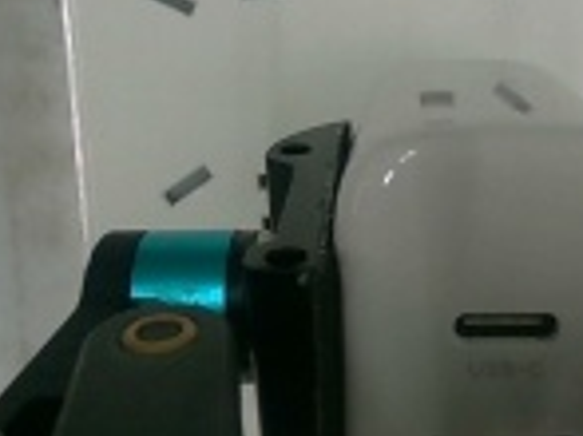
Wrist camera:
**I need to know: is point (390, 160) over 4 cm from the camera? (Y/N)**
Y

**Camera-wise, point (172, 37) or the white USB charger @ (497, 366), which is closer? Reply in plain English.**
Of point (172, 37) and the white USB charger @ (497, 366), the lower depth value goes to the white USB charger @ (497, 366).

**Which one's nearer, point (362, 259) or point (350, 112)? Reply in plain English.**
Weighing point (362, 259) against point (350, 112) for camera distance, the nearer is point (362, 259).

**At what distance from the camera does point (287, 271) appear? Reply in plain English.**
From where the picture was taken, point (287, 271) is about 8.1 cm away.

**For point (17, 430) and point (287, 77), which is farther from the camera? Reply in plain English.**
Between point (17, 430) and point (287, 77), the one lying at greater depth is point (287, 77).

